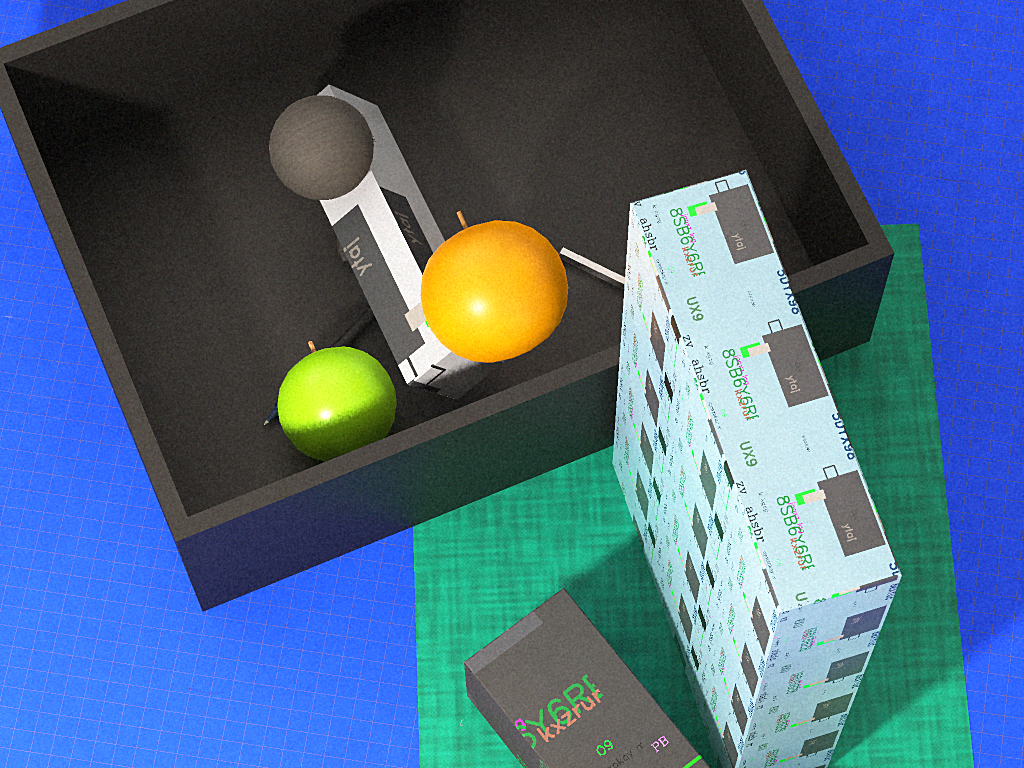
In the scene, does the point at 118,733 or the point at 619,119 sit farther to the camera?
the point at 619,119

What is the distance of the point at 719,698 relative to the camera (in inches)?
55.94

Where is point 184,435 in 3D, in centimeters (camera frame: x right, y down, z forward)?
(-18.1, 2.8, 156.6)

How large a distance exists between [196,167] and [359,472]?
0.273 m

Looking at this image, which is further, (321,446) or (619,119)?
(619,119)

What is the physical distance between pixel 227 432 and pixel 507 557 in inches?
6.73

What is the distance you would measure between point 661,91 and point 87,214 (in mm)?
338

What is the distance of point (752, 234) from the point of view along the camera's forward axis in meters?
1.242

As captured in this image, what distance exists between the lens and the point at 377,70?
1649mm

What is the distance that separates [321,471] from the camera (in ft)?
4.702

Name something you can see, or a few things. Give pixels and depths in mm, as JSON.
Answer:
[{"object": "ball", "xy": [321, 147], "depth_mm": 1510}]

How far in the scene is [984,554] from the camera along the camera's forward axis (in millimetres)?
1540

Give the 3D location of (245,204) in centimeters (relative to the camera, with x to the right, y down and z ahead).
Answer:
(-15.2, -10.3, 161.8)

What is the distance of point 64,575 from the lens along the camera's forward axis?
5.054ft

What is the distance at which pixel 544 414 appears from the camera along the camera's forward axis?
1475 mm

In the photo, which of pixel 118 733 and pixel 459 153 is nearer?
pixel 118 733

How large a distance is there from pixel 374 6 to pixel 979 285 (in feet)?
1.249

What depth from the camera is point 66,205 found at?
1619mm
